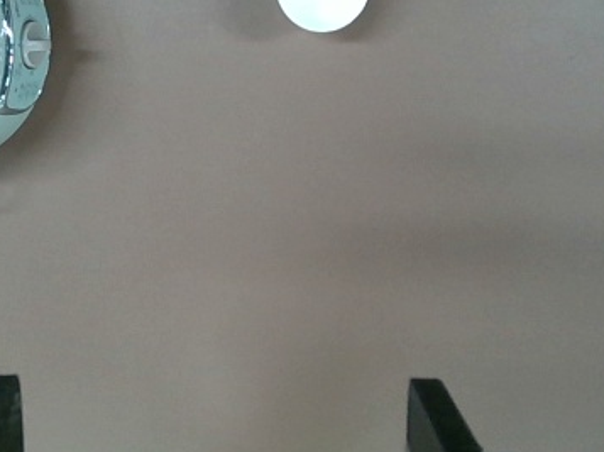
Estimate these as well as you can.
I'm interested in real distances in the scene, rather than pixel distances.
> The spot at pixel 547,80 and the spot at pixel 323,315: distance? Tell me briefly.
I'd say 31.8 centimeters.
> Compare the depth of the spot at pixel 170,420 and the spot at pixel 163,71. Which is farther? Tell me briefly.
Farther: the spot at pixel 170,420
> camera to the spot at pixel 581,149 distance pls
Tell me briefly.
Somewhere near 64.8 centimeters.
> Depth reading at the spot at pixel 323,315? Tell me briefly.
The spot at pixel 323,315 sits about 68.9 centimeters away.
